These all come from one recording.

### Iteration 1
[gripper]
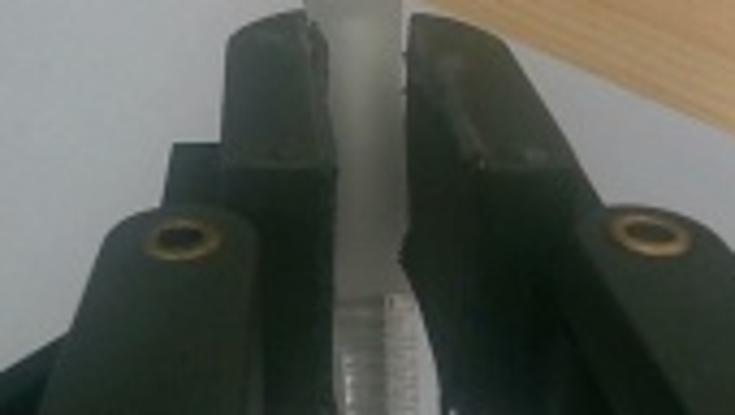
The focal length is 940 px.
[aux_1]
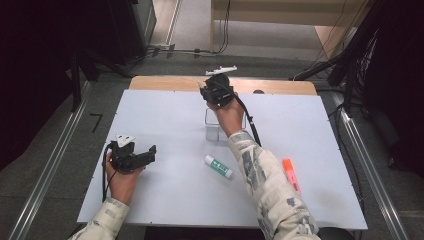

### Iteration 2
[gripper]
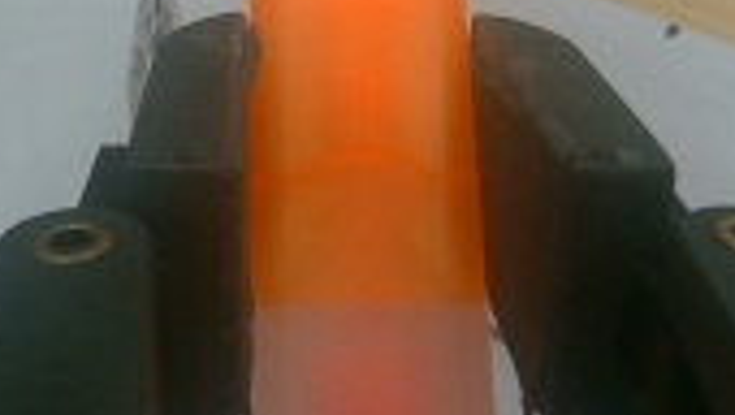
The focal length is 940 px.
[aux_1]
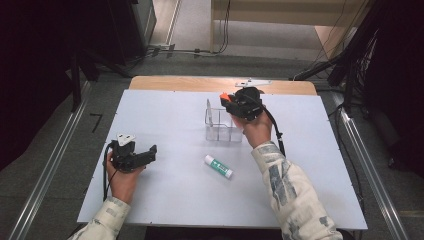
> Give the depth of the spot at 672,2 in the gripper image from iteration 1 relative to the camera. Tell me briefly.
Approximately 32.5 centimeters.

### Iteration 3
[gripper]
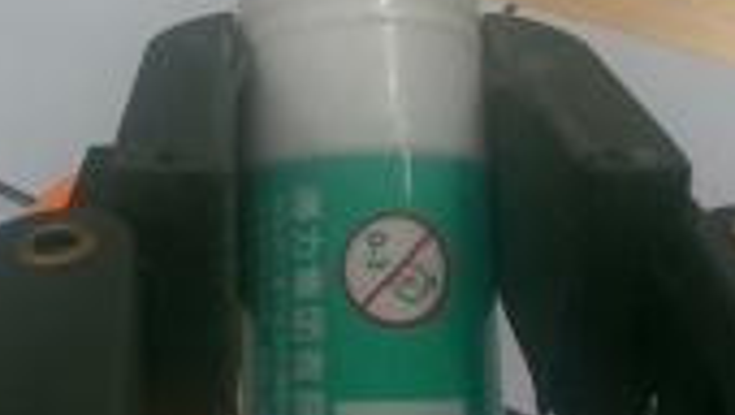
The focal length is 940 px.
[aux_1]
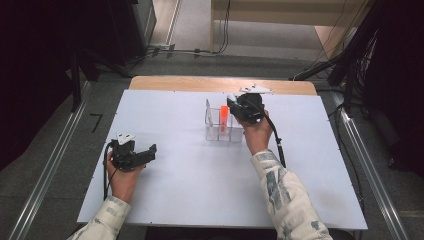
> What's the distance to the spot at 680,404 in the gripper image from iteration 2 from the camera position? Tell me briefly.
7.7 centimeters, roughly.
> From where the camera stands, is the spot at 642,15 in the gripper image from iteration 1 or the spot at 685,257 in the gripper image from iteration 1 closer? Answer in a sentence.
Pretty sure it's the spot at 685,257 in the gripper image from iteration 1.
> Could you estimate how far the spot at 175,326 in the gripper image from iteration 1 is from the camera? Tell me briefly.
About 6.7 centimeters.
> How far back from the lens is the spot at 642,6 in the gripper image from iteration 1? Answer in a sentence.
I'd estimate 32.4 centimeters.
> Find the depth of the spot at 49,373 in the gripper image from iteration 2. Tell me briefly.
Maybe 5.9 centimeters.
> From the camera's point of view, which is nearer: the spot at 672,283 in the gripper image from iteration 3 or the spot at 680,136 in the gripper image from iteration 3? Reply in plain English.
The spot at 672,283 in the gripper image from iteration 3, by the look of it.
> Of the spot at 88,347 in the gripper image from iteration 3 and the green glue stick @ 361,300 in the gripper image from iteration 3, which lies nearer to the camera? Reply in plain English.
The spot at 88,347 in the gripper image from iteration 3, by the look of it.
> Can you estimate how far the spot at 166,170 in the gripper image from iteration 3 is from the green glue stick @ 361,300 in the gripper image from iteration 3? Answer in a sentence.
It comes to 2.4 centimeters.
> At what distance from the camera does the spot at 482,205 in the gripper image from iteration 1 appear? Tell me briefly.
Looks like 8.1 centimeters.
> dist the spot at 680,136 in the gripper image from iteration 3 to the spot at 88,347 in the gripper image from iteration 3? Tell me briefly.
Around 23.7 centimeters, point to point.
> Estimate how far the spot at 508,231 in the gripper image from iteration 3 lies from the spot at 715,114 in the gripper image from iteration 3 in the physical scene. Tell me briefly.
Around 20.4 centimeters, point to point.
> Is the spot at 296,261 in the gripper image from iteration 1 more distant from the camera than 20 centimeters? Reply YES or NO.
NO
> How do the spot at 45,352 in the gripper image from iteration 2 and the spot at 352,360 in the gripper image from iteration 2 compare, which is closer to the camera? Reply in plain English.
The spot at 45,352 in the gripper image from iteration 2, I think.
